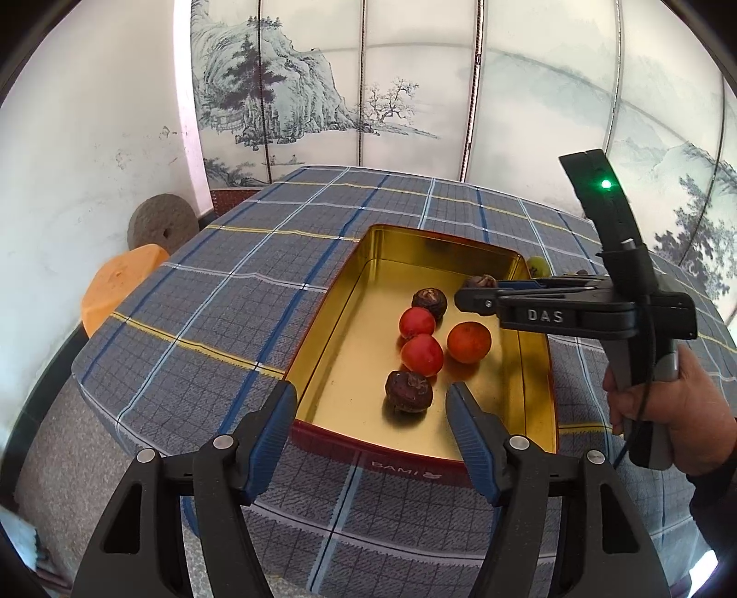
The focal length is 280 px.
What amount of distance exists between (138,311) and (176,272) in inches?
3.13

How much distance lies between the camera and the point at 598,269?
0.36 meters

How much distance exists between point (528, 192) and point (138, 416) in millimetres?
1117

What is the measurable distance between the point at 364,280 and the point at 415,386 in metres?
0.15

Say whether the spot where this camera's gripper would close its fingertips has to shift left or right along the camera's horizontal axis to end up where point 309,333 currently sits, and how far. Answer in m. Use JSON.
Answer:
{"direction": "left", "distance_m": 0.041}

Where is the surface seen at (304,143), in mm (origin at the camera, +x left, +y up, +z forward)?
(304, 779, 1126)

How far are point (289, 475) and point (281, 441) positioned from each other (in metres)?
0.09

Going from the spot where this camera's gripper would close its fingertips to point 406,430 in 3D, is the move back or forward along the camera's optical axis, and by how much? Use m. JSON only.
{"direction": "forward", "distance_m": 0.059}

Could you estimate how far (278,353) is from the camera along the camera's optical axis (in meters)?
0.24

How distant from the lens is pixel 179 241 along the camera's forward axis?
1285 mm

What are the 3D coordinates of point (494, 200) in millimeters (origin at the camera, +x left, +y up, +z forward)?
(-262, 233, 524)

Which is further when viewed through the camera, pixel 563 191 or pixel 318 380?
pixel 563 191

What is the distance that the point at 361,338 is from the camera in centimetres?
25.1

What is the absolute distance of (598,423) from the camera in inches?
6.94

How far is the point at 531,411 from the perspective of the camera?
0.586 ft

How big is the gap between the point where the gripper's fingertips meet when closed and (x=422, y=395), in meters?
0.07

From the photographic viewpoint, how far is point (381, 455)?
0.452ft

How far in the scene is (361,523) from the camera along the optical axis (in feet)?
0.45

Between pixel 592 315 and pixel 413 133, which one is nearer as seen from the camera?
pixel 592 315

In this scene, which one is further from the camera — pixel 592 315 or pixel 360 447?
pixel 360 447

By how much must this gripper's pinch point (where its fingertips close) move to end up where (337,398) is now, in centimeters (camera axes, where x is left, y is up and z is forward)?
(2.4, -3.1, 7.6)

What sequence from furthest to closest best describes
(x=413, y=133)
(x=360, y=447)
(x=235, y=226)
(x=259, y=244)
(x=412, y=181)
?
(x=413, y=133)
(x=412, y=181)
(x=235, y=226)
(x=259, y=244)
(x=360, y=447)

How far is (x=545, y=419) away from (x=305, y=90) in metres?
1.36

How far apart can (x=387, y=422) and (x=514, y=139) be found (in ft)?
3.11

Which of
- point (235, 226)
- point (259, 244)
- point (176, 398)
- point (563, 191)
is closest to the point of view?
point (176, 398)

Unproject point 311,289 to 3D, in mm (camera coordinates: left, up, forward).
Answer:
(62, 24, 298)

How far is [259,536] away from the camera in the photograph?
12.3 cm
